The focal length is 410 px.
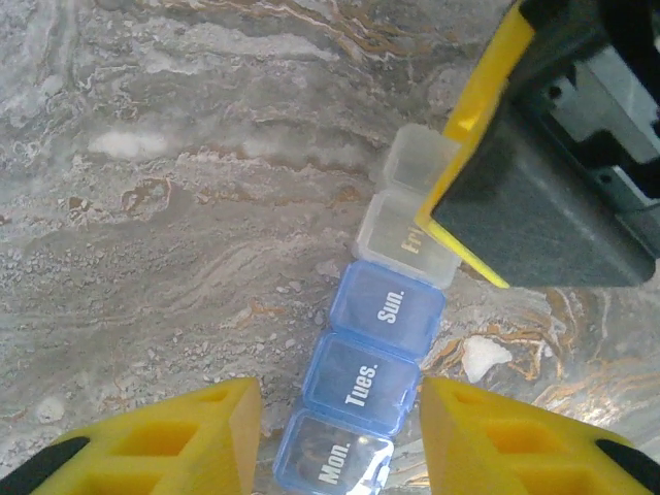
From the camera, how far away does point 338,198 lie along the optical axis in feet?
0.586

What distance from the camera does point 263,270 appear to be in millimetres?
173

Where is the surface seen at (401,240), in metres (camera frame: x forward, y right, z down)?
(0.155, 0.025, -0.003)

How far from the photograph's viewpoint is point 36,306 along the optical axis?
0.545 feet

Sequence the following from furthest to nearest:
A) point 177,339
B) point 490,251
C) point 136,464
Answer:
point 177,339 → point 490,251 → point 136,464

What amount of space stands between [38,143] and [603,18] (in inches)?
8.08

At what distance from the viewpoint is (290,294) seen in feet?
0.565

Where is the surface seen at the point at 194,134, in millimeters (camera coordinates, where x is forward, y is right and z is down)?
(179, -62, -50)

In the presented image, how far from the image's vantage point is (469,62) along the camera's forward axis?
0.624 ft

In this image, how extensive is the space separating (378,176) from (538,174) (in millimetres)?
80

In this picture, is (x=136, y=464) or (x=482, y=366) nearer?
(x=136, y=464)

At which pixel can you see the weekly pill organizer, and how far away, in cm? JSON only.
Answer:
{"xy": [376, 340], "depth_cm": 14.7}

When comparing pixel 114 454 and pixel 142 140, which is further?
pixel 142 140

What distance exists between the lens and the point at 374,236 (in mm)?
155

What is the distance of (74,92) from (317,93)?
4.25 inches

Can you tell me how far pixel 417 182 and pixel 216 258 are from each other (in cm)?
8.9

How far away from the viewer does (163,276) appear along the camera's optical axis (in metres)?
0.171

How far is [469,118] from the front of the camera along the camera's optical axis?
15.9cm
